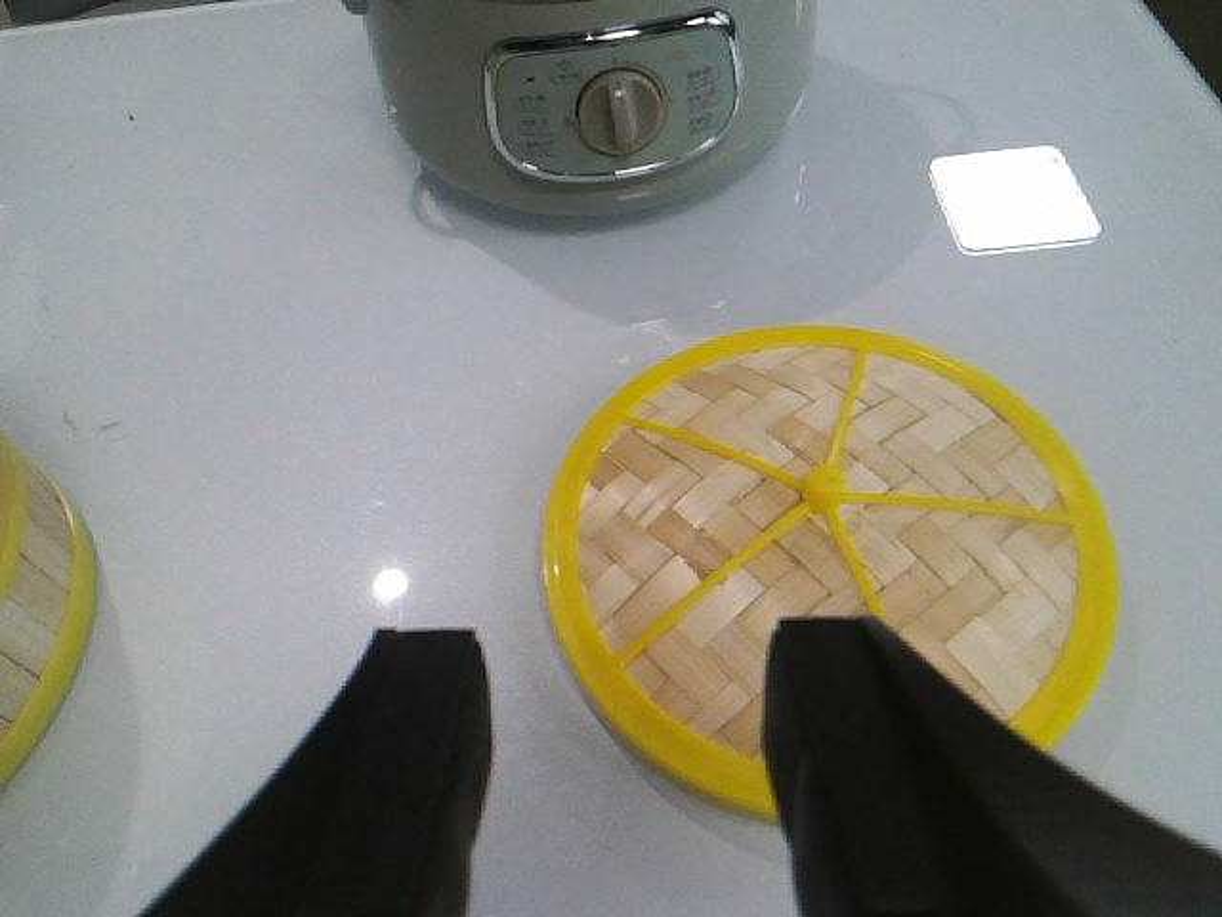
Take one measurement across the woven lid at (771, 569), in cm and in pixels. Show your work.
Physical size ≈ 22.0 cm
Edge pixels: (555, 626), (1091, 487)
Size in the image = √((1091 - 555)² + (626 - 487)²) = 554 px
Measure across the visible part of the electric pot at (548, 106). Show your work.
Physical size ≈ 21.4 cm
Edge pixels: (390, 106), (793, 106)
Size in the image = 793 - 390 = 403 px
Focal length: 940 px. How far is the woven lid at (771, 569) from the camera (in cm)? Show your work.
Distance = focal length · physical size / size in the image = 940 · 22.0 / 554 = 37.3 cm
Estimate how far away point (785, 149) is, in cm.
55.2
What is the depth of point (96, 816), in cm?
35.1
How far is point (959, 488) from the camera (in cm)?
36.9
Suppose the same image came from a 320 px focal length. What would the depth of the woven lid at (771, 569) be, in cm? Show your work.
Distance = focal length · physical size / size in the image = 320 · 22.0 / 554 = 12.7 cm
